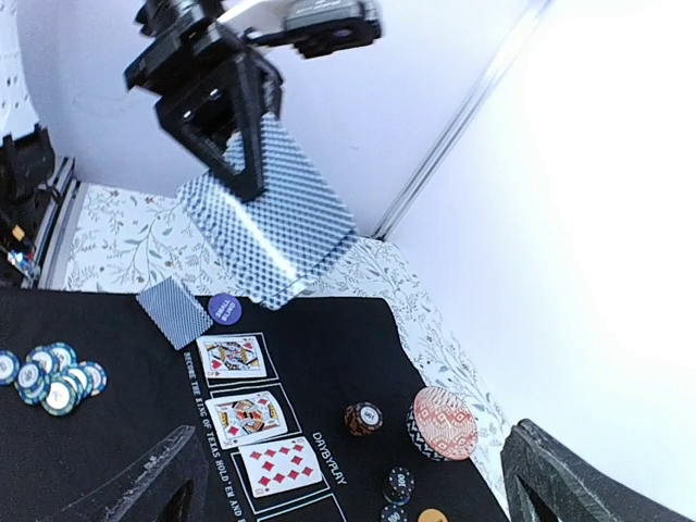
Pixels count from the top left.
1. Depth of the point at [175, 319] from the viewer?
About 41.7 centimeters.
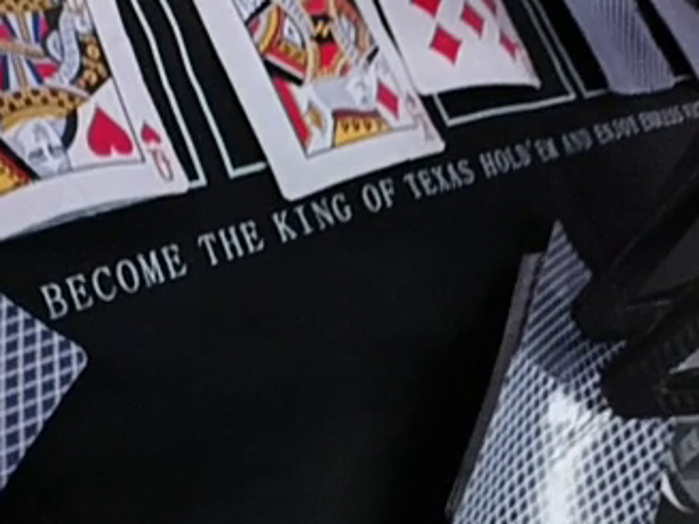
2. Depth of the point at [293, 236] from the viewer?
About 18.2 centimeters.
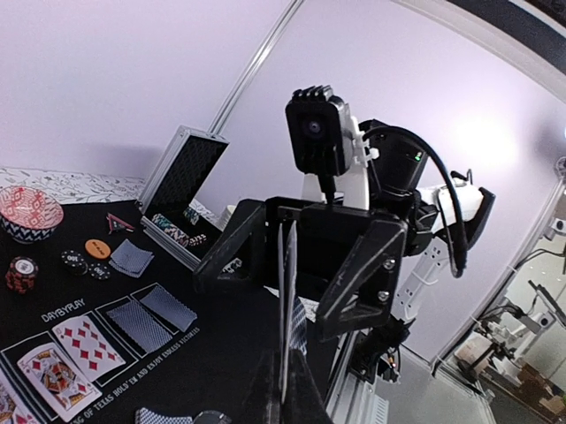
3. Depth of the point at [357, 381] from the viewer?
About 53.2 centimeters.
